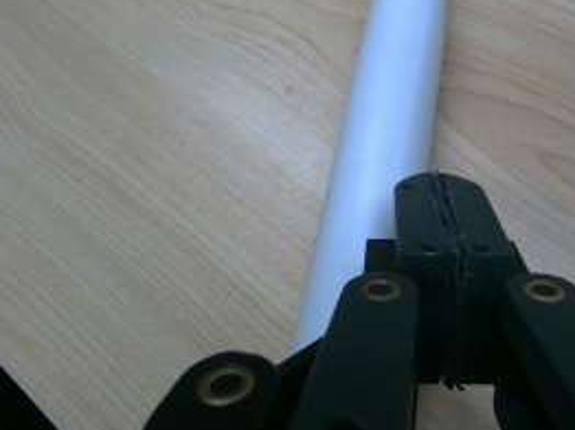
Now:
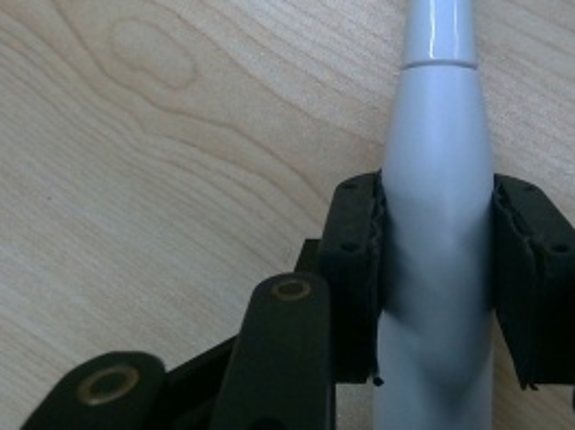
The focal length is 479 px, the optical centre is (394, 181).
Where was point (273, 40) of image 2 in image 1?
out of view
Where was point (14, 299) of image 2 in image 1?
[73, 123]
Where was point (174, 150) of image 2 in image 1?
[219, 28]
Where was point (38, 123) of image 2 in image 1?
[128, 15]
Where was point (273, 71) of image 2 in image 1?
out of view
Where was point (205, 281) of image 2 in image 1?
[223, 108]
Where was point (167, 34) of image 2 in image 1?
out of view
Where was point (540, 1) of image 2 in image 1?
out of view
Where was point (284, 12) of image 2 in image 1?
out of view
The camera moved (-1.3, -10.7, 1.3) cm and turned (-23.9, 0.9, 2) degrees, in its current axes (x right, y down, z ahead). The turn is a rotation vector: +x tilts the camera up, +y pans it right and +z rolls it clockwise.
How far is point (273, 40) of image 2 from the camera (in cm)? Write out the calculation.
Same point in image 1: out of view, so can't triangulate
Depth ≈ 11.5 cm
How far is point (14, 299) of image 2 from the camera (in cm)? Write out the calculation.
Same point in image 1: (73, 123)
Lens distortion: small
Without the rotation = (73, 123) rotated by (23.9, -0.9, -2) degrees = (6, -92)
Parallax in y = -92 - 299 = -391 px
Pixels from centre = -92 - 181 = -273 px
Depth = (focal length * move down - pixels from centre * move ahead) / parallax = (479 * (-10.7) - (-273) * 1.3) / (-391) = (-5125.3 - (-354.9)) / (-391) = -4770.4 / (-391) = 12.2 cm
